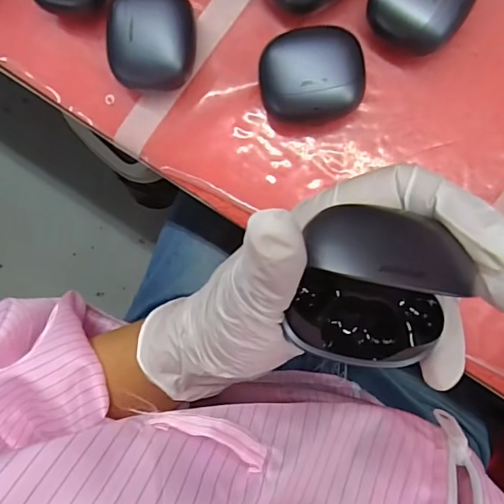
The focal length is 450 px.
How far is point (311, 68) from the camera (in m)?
0.237
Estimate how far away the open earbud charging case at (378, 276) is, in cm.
15.7
